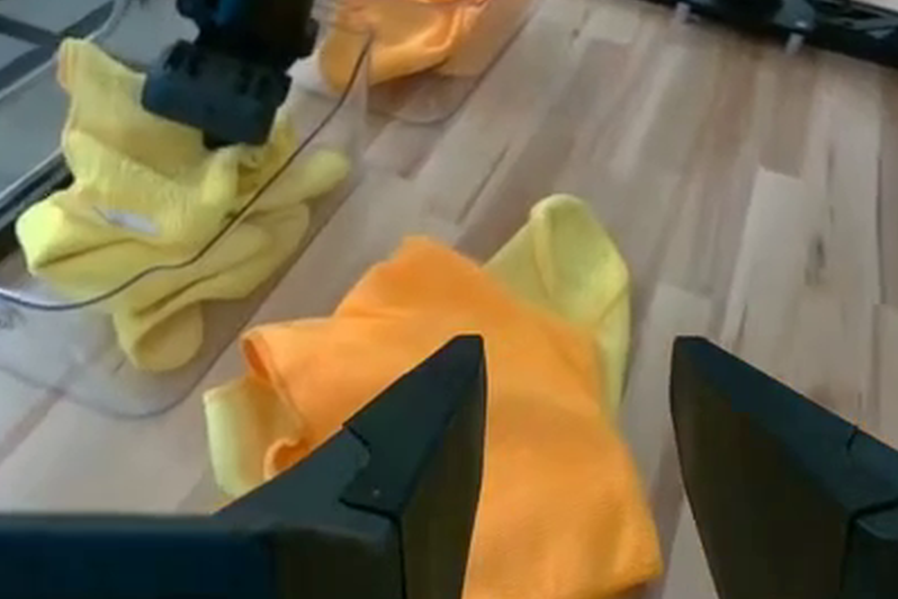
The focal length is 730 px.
axial distance tip to the yellow towel at 165,221 (millimeters) ... 241
the yellow towel at 165,221 lateral position vs fingertips (millimeters) ... left: 185
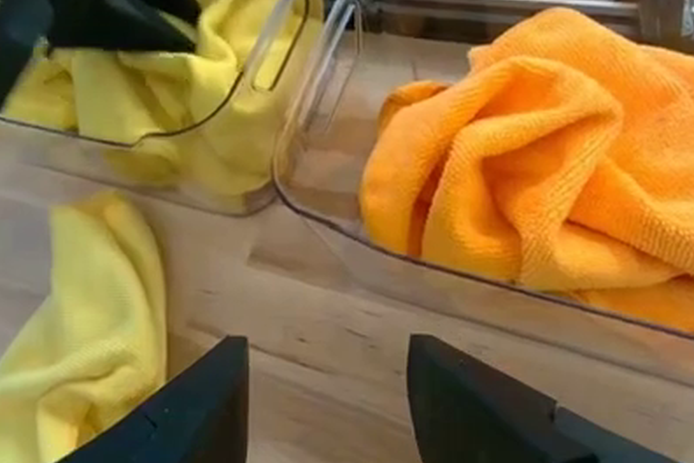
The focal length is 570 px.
axial distance tip to the crumpled orange fluffy towel at 587,146 (millimeters) ... 127
the crumpled orange fluffy towel at 587,146 lateral position vs fingertips (millimeters) ... right: 109
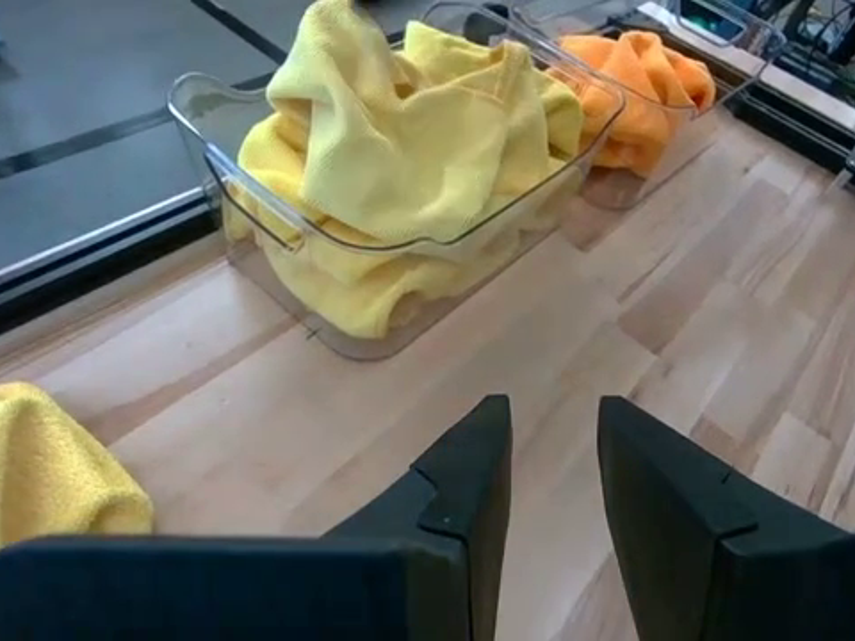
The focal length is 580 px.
axial distance tip to the loose yellow towel at 24,465 (millimeters) ... 107
the loose yellow towel at 24,465 lateral position vs fingertips (millimeters) ... left: 213
